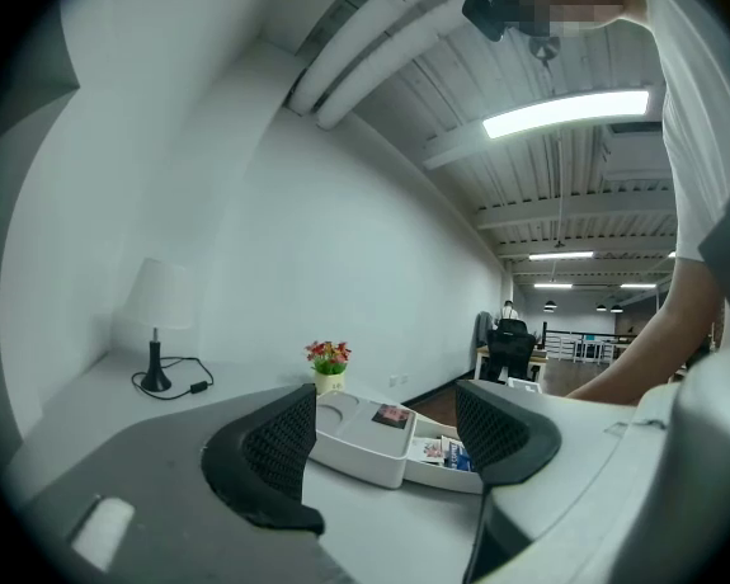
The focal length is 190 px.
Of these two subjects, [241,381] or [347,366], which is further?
[347,366]

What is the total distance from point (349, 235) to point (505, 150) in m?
2.034

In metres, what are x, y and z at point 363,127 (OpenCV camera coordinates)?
(-0.034, -1.424, 1.343)

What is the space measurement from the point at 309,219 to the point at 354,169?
61.9cm

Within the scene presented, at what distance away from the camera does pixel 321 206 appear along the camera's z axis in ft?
4.105

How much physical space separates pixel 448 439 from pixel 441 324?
207.6cm

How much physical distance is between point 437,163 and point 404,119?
0.573 meters

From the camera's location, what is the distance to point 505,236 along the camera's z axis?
339.6cm

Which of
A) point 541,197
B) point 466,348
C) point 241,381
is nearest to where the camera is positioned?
point 241,381

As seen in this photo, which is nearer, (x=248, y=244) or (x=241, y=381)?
(x=241, y=381)

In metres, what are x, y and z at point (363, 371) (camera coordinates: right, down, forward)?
(-0.016, 0.665, 1.544)

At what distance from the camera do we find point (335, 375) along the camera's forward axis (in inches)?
26.93

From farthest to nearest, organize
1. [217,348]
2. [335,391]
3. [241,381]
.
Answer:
[217,348] → [241,381] → [335,391]

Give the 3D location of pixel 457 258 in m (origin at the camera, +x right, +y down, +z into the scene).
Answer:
(1.336, -0.483, 2.552)

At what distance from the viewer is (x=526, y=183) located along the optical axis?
6.033 ft

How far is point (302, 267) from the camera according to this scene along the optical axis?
47.23 inches

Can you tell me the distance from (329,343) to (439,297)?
6.106ft

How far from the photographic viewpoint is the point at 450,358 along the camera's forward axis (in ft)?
8.354

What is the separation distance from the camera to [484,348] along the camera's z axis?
1999 mm

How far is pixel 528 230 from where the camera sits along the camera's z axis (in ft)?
9.426

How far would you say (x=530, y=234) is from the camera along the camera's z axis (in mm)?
2992

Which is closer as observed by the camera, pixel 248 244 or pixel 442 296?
pixel 248 244

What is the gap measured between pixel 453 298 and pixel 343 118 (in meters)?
2.461
